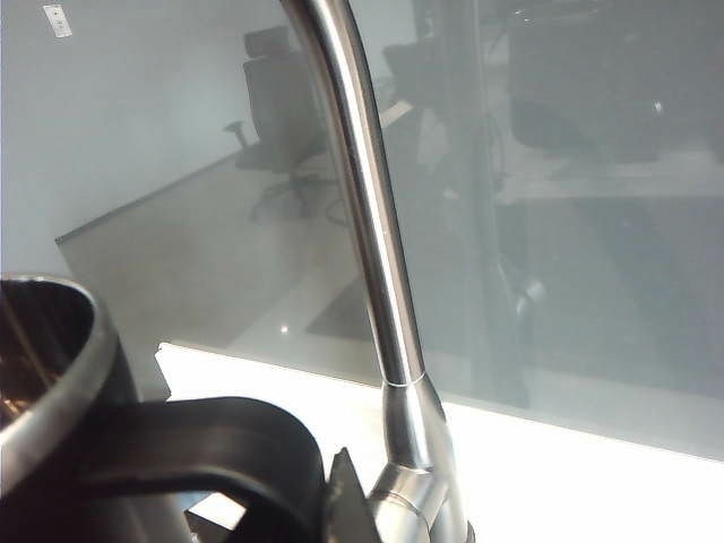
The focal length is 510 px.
- camera range to the spot at pixel x=157, y=199: 0.399 metres
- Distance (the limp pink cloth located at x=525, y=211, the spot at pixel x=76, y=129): Not in view
- distance from the spot at pixel x=341, y=221 to the curving faucet located at x=375, y=260: 0.093 metres
- the spot at pixel x=303, y=146 depth estimate: 0.320 metres
